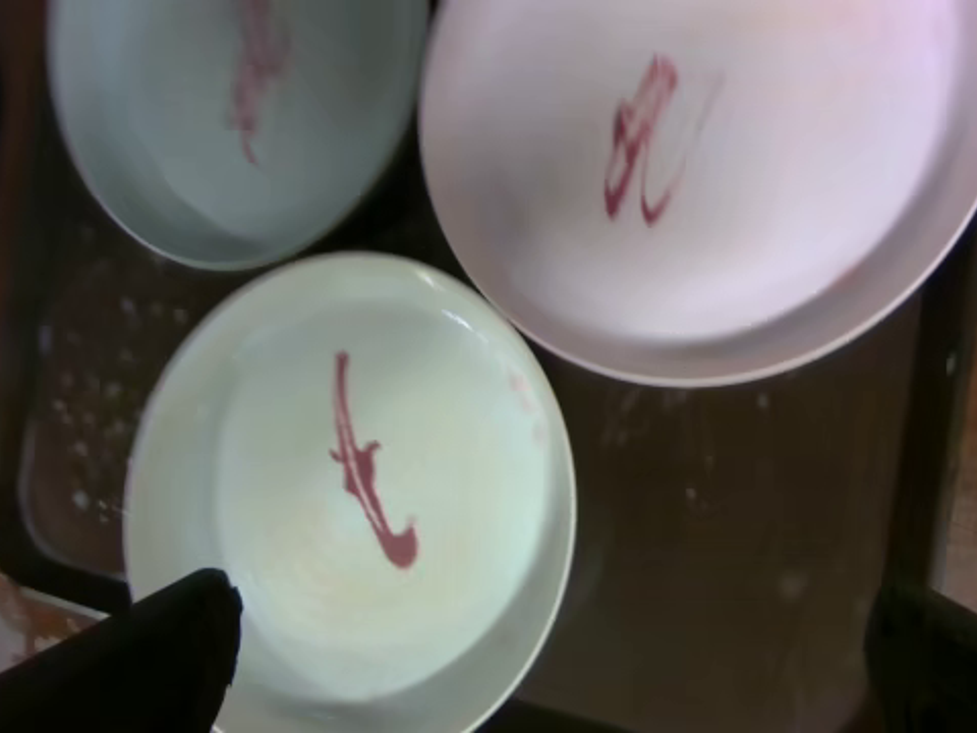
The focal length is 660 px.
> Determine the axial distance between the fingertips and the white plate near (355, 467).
156 mm
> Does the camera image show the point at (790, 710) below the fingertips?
yes
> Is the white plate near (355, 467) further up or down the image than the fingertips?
up
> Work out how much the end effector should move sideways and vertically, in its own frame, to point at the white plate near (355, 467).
81 mm left and 80 mm down
